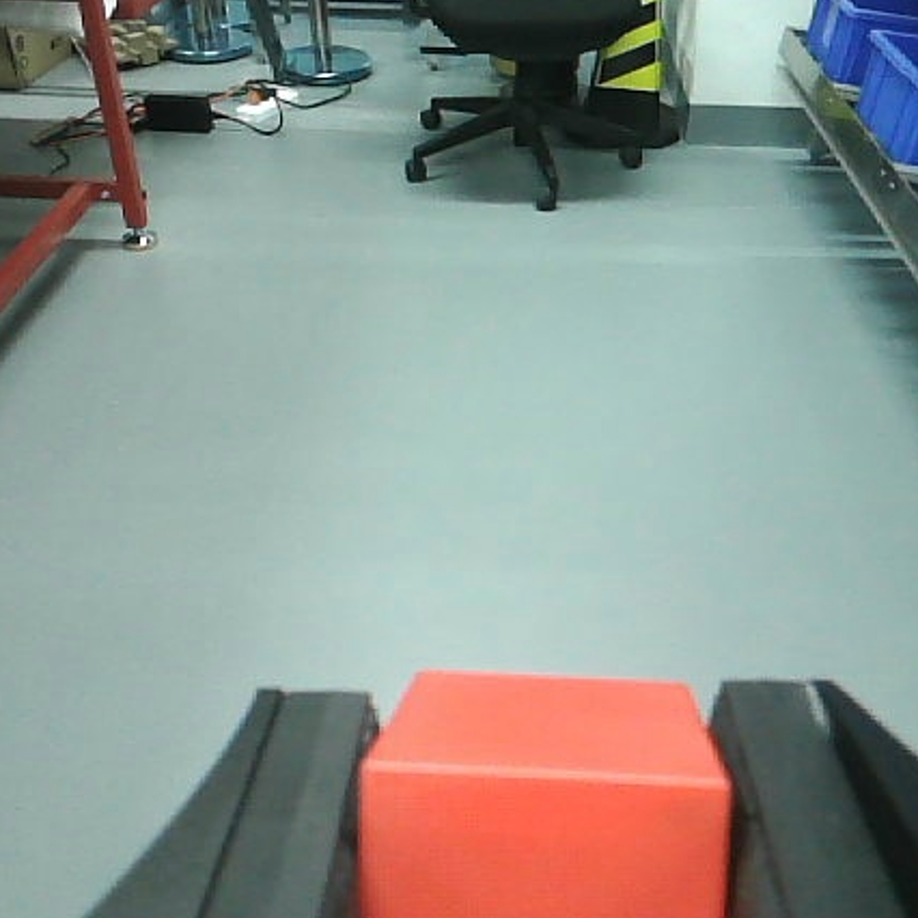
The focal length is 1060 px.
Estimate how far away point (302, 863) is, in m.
0.09
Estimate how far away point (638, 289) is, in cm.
226.0
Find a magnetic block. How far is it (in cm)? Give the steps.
Pixel: (544, 815)
Opposite edges: (360, 845), (727, 845)
Size in pixels = 727 - 360 = 367 px
True size ≈ 3.4 cm
Depth = focal length × true size / size in pixels = 1060 × 3.4 / 367 = 9.8 cm
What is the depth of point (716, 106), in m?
2.91
